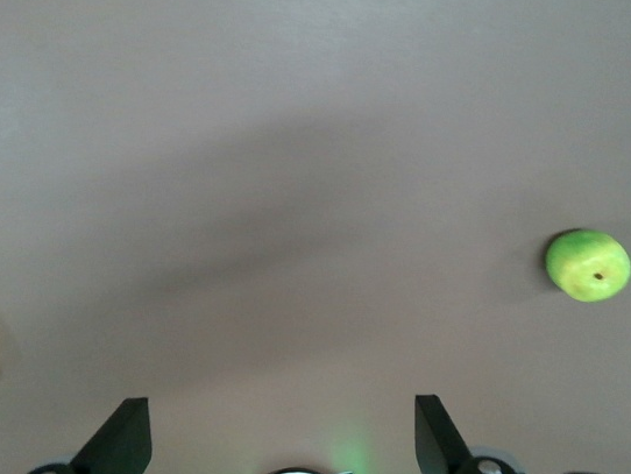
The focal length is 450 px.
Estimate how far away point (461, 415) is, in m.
0.652
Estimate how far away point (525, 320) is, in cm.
59.5
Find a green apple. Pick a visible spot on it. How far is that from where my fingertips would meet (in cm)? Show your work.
Where the fingertips would meet: pixel (282, 404), depth ≈ 16.4 cm
Green apple: pixel (587, 262), depth ≈ 49.8 cm
Ahead = object depth - fingertip depth = 49.8 - 16.4 = 33.4 cm
Right of the fingertips ≈ 31.7 cm
Down from the fingertips ≈ -3.5 cm
Total distance = √(ahead² + right² + down²) = √(33.4² + 31.7² + (-3.5)²) = 46.2 cm
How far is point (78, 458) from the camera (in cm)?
11.4
